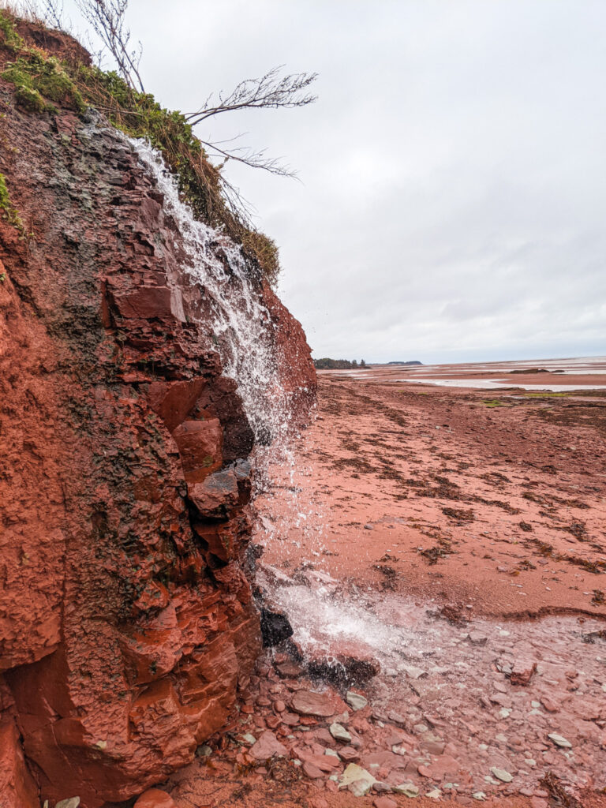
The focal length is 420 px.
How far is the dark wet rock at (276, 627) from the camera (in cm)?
368.2
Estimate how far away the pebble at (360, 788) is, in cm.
254.7
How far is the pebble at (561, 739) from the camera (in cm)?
302.1
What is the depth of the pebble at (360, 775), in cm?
262.9
